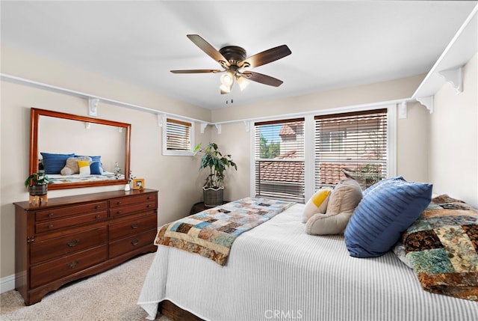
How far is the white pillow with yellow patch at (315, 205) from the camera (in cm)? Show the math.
Edge pixels: (331, 188), (302, 222)
Actual size ≈ 38.5 cm
Apparent size = √((331 − 302)² + (222 − 188)²) = 45 px
Focal length ≈ 210 px
Depth = focal length × actual size / apparent size = 210 × 38.5 / 45 = 179.7 cm
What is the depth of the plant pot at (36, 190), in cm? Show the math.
Edge pixels: (28, 190), (47, 189)
Actual size ≈ 18.7 cm
Apparent size = √((47 − 28)² + (190 − 189)²) = 19 px
Depth = focal length × actual size / apparent size = 210 × 18.7 / 19 = 206.7 cm
